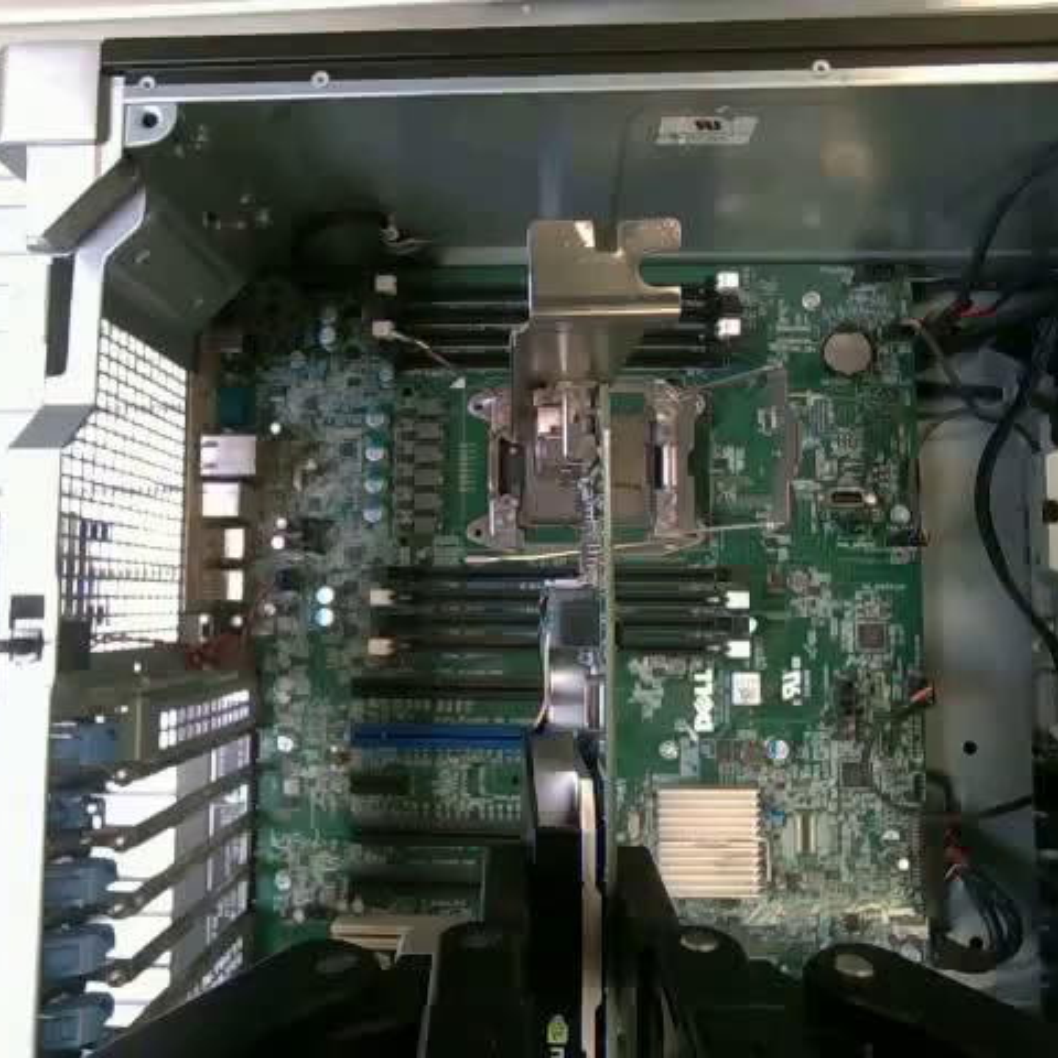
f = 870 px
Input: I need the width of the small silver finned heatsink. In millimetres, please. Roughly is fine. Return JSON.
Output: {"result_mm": 42}
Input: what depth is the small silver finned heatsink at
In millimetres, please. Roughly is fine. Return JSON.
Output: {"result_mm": 356}
